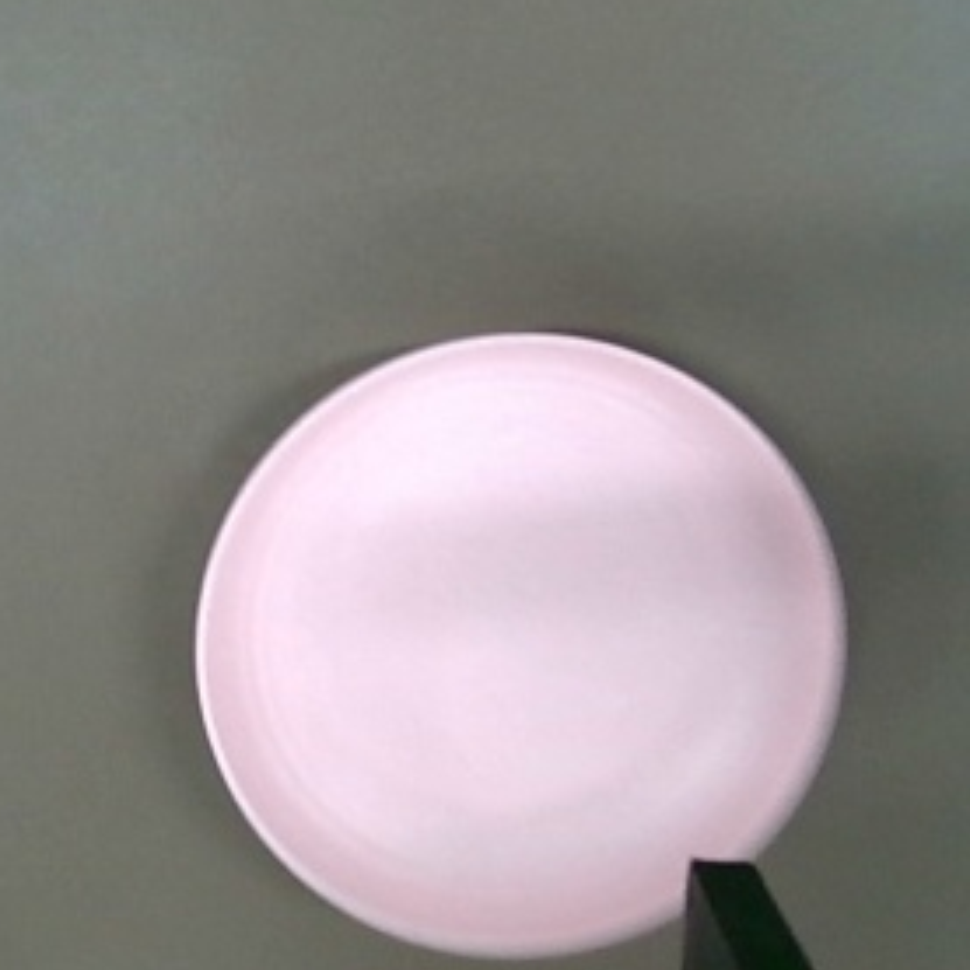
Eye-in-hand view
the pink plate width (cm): 20.4
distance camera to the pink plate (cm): 44.3
